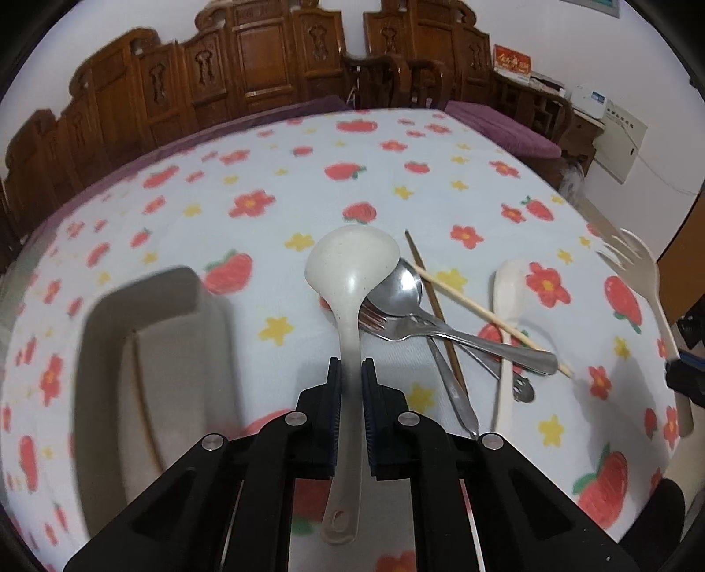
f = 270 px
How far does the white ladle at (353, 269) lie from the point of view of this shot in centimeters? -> The depth is 13.6 cm.
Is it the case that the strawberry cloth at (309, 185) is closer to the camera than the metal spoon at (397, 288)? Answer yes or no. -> No
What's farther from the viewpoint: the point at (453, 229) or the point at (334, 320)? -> Farther: the point at (453, 229)
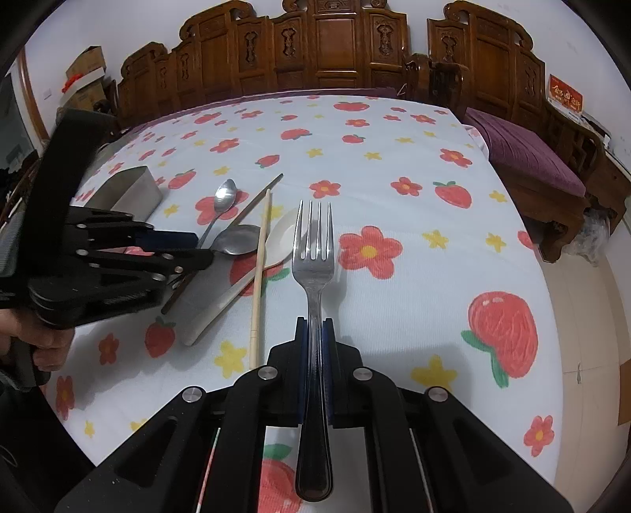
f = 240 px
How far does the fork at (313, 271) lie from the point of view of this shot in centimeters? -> The depth is 15.2 cm.
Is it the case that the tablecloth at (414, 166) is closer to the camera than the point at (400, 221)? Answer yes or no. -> No
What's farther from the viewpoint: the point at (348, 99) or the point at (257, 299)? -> Farther: the point at (348, 99)
